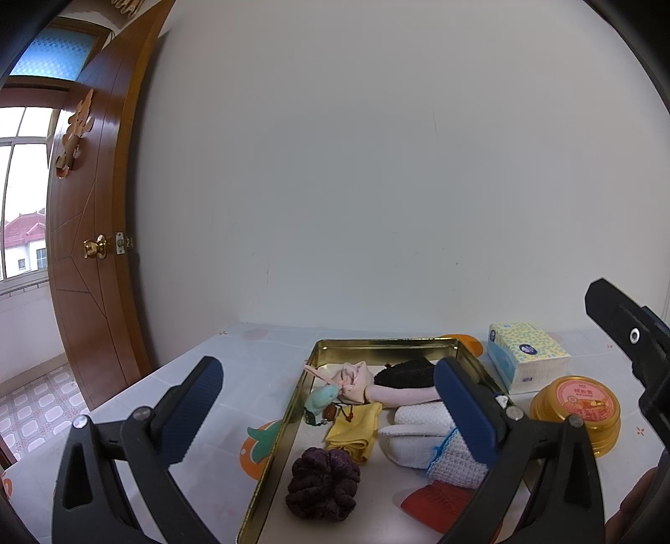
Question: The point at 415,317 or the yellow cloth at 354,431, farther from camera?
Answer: the point at 415,317

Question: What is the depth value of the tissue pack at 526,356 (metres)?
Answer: 0.226m

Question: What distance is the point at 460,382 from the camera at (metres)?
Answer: 0.078m

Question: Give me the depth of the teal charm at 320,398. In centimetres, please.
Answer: 22.4cm

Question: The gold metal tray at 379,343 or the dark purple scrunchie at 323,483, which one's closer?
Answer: the dark purple scrunchie

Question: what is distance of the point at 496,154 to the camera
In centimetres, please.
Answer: 33.7cm

